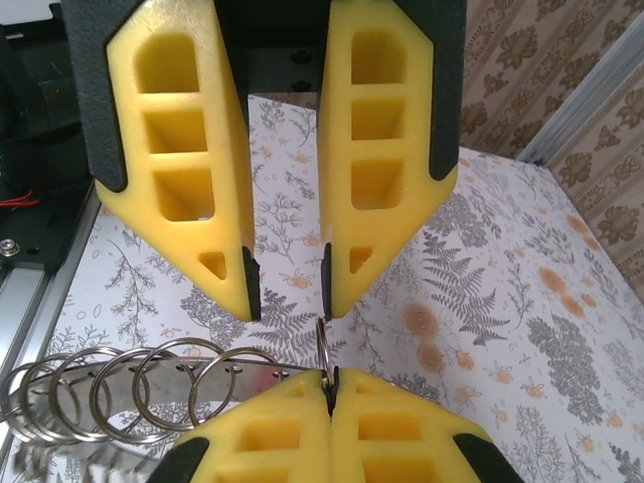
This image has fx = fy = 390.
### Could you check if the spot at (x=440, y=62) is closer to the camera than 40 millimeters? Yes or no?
No.

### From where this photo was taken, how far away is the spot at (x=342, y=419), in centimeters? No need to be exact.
Estimated at 7 centimeters.

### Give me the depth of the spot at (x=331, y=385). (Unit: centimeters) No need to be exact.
Estimated at 8 centimeters.

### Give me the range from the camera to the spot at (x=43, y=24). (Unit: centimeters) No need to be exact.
Roughly 26 centimeters from the viewpoint.

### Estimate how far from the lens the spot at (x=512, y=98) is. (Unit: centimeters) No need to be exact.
Depth: 72 centimeters.

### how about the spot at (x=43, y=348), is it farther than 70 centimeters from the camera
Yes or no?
No.

